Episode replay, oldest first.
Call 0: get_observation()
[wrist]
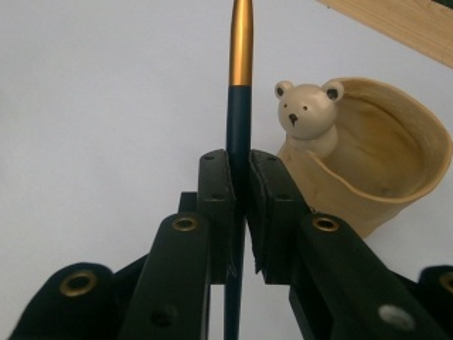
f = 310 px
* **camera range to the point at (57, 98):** 28.8 cm
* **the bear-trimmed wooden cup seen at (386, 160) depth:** 20.6 cm
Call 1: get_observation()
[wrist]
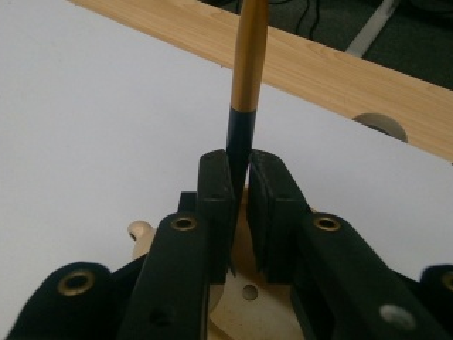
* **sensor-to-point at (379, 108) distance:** 28.9 cm
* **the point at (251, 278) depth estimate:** 18.8 cm
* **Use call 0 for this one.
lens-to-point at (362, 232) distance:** 18.4 cm
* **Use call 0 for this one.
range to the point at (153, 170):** 24.7 cm
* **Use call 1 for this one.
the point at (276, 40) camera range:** 33.6 cm
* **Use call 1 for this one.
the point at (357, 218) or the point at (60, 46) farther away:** the point at (60, 46)
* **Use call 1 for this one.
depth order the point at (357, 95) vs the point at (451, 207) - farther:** the point at (357, 95)
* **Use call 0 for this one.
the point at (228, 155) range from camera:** 9.1 cm
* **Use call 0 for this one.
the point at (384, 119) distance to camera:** 18.8 cm
